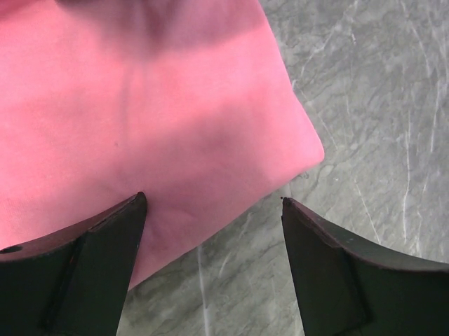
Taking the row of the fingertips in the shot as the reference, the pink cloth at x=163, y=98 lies above it.
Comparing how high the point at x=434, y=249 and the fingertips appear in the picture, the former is lower.
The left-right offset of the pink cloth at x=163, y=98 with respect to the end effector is 2.8 cm to the left.
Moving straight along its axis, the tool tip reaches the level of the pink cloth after 4.5 cm.
